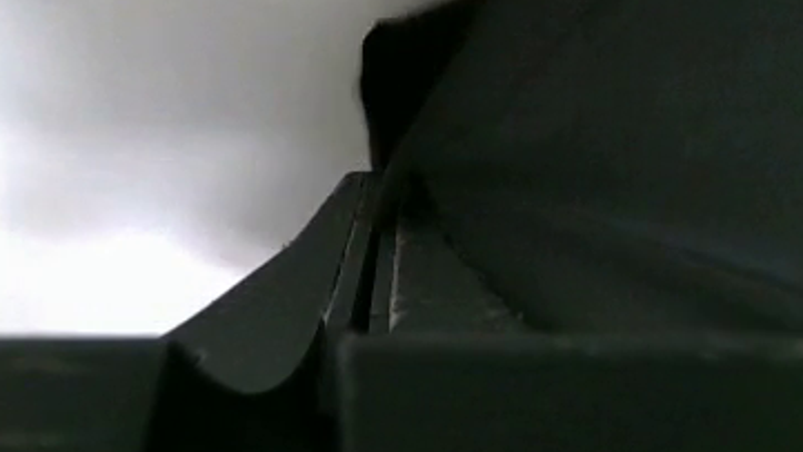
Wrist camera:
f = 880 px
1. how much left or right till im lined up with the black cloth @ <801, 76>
right by 3 inches
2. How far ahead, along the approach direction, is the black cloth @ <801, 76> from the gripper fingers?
1 inch
